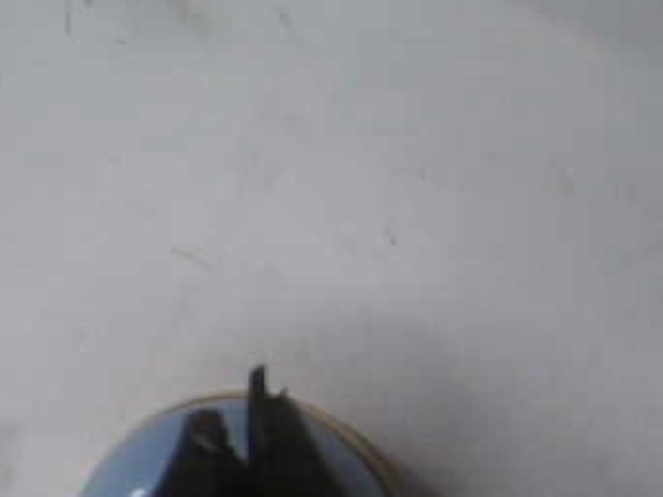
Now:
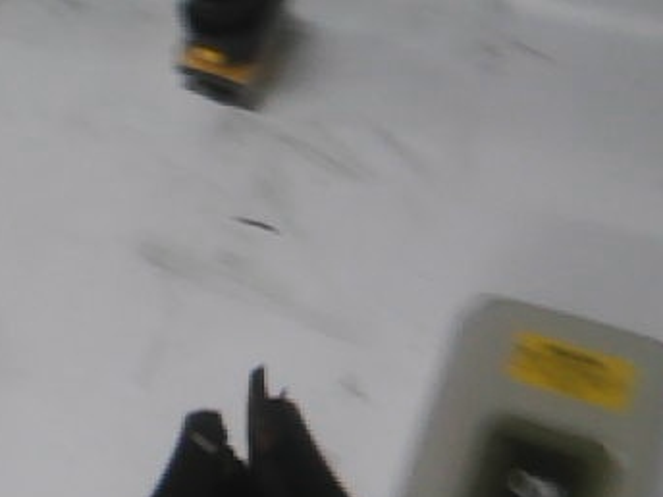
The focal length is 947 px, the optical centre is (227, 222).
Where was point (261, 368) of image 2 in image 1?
out of view
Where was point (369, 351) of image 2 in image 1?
out of view
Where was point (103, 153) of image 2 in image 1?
out of view
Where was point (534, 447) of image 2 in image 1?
out of view
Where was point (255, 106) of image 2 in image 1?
out of view
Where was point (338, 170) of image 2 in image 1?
out of view
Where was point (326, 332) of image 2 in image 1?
out of view
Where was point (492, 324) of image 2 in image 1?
out of view
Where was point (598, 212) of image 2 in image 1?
out of view
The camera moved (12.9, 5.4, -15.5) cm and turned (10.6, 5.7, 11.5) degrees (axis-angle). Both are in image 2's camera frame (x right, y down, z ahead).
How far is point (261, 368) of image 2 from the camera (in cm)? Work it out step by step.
Match in image 1: out of view, so can't triangulate
Depth ~ 30.3 cm
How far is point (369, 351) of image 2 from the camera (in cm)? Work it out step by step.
Match in image 1: out of view, so can't triangulate
Depth ~ 30.6 cm
